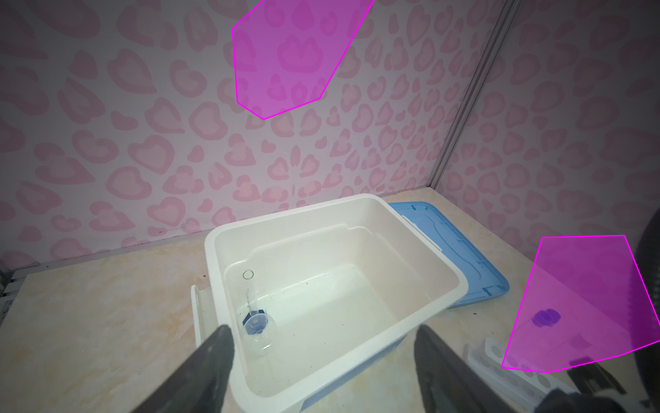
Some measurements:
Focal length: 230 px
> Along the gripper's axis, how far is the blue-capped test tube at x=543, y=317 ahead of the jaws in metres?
0.152 m
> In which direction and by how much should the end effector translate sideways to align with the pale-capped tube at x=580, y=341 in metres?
Right: 0.343 m
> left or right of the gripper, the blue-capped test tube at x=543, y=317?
Right
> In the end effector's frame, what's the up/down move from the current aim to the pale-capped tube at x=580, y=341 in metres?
Down: 0.195 m
